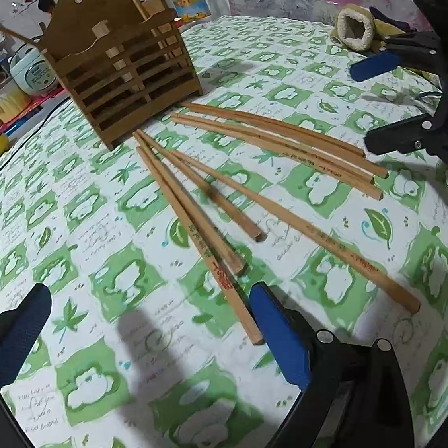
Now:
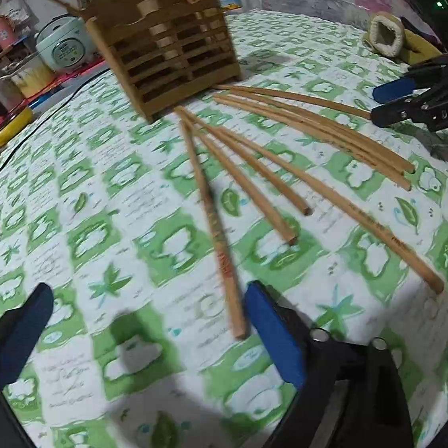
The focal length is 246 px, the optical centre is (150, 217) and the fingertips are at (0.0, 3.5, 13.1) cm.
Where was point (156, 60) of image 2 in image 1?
[112, 85]
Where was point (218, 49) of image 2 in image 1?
[176, 65]
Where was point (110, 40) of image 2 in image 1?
[62, 71]
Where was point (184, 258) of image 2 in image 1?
[133, 293]
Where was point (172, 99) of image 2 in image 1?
[131, 124]
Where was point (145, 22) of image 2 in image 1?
[95, 48]
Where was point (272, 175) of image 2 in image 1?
[224, 200]
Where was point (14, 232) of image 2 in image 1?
out of view
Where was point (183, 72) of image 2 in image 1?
[141, 94]
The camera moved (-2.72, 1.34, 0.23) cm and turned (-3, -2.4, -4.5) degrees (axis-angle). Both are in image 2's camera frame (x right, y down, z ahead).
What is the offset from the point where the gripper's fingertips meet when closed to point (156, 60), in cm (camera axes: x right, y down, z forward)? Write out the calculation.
Same point in image 1: (112, 85)
Lens distortion: too large to triangulate
Depth ≈ 22.4 cm
Right of the camera ≈ 0.6 cm
Down from the camera ≈ -16.8 cm
From the fingertips = (right, down, depth) - fingertips = (0.6, -16.8, 22.4) - (0.0, 3.5, 13.1) = (0.6, -20.3, 9.3) cm
Between the fingers? no
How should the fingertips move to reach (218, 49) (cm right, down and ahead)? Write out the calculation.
Same point in image 1: (176, 65)
Lens distortion: too large to triangulate
Depth ≈ 23.4 cm
Right of the camera ≈ 8.1 cm
Down from the camera ≈ -20.0 cm
From the fingertips = (right, down, depth) - fingertips = (8.1, -20.0, 23.4) - (0.0, 3.5, 13.1) = (8.1, -23.5, 10.3) cm
Between the fingers? no
